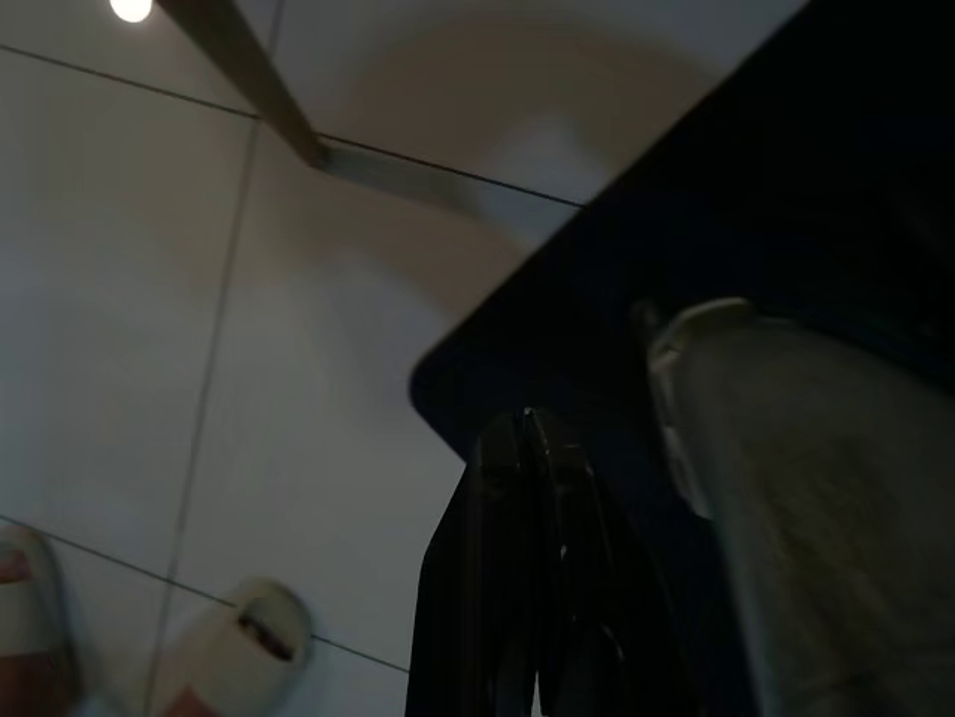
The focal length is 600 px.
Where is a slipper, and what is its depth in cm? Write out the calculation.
Pixel: (254, 657)
Edges: (215, 633), (298, 674)
Size in pixels = sqrt((298 - 215)**2 + (674 - 633)**2) = 93 px
Actual size ~ 9.9 cm
Distance = focal length * actual size / size in pixels = 600 * 9.9 / 93 = 63.9 cm
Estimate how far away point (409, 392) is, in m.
0.604
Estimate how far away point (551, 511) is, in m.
0.078
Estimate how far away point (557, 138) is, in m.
0.558
